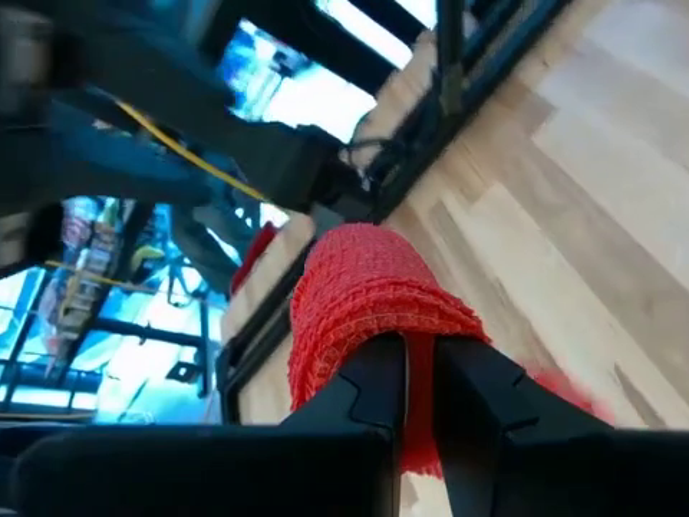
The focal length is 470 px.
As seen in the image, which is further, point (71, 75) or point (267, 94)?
point (267, 94)

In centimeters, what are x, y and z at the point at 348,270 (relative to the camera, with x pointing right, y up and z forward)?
(0.1, -0.3, 12.1)

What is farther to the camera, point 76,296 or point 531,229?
point 76,296

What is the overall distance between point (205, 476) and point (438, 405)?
62 millimetres

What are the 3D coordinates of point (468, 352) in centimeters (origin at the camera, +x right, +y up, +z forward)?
(2.3, -1.7, 8.3)

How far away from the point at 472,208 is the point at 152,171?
0.322 m

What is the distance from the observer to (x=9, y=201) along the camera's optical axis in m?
0.166

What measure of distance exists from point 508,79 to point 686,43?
0.515 ft

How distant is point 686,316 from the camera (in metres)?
0.272

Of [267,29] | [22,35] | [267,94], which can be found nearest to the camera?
[22,35]

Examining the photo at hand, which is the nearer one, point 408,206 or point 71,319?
point 408,206

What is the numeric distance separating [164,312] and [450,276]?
3529 millimetres

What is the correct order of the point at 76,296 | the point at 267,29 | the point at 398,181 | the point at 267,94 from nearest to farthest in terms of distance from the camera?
the point at 398,181, the point at 267,29, the point at 76,296, the point at 267,94

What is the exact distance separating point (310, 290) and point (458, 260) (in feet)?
1.090

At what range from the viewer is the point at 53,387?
425.5cm

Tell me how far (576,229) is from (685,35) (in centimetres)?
15.7

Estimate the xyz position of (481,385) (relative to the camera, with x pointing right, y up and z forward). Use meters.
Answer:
(0.021, -0.019, 0.069)

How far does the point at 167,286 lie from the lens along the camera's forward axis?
363.4 centimetres

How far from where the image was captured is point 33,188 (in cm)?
16.5

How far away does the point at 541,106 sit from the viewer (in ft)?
1.339

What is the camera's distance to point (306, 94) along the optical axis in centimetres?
295.4

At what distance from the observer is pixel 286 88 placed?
3247 millimetres

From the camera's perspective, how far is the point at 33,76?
0.544ft
